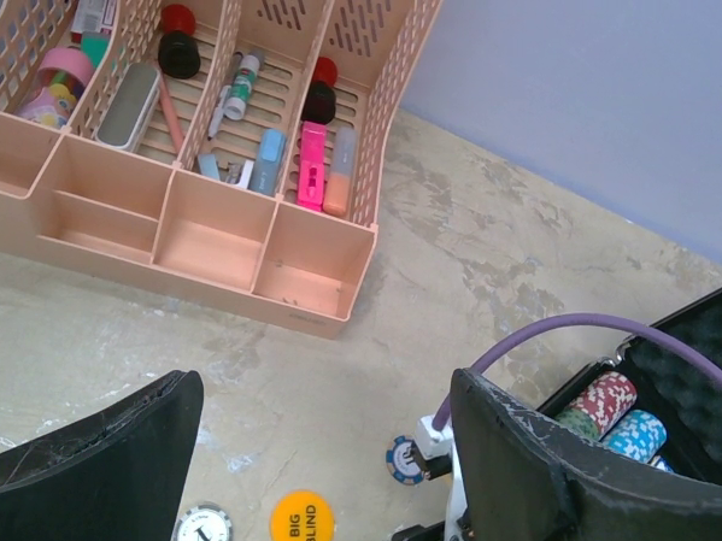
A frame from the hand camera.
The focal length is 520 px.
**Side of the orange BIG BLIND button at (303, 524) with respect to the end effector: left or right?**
left

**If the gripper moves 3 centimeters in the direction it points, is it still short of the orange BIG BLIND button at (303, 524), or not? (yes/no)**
yes

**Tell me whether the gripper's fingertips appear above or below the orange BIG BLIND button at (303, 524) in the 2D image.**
above

